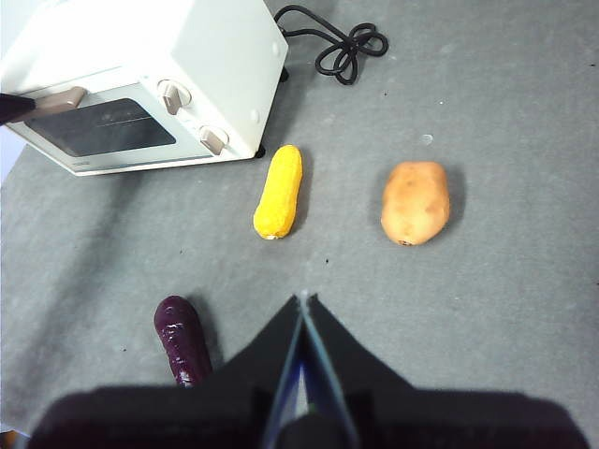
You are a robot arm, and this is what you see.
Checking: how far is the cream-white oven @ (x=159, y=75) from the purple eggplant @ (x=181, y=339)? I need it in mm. The segment joining the cream-white oven @ (x=159, y=75) and the purple eggplant @ (x=181, y=339) has a length of 279 mm.
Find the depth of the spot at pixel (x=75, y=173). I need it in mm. The spot at pixel (x=75, y=173) lies at roughly 702 mm from the camera.
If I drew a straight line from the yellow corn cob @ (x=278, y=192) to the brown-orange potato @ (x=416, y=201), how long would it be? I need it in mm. A straight line from the yellow corn cob @ (x=278, y=192) to the brown-orange potato @ (x=416, y=201) would be 168 mm long.
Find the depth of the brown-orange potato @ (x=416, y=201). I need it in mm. The camera's distance to the brown-orange potato @ (x=416, y=201) comes out to 392 mm.
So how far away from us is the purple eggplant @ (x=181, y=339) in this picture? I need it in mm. The z-distance from the camera to the purple eggplant @ (x=181, y=339) is 450 mm.
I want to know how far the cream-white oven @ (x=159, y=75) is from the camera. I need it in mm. Relative to the camera, the cream-white oven @ (x=159, y=75) sits at a depth of 443 mm.
